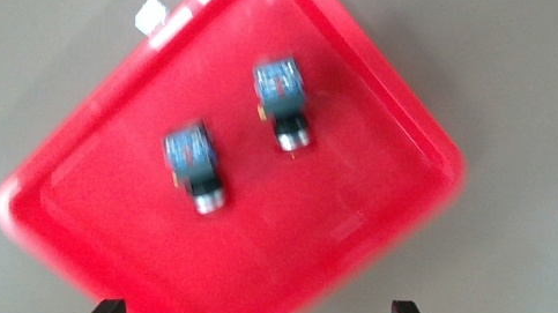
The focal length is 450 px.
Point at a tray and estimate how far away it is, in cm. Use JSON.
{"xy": [297, 229], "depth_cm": 41.7}
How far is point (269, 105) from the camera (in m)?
0.34
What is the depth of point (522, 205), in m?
0.42
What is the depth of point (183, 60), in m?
0.36
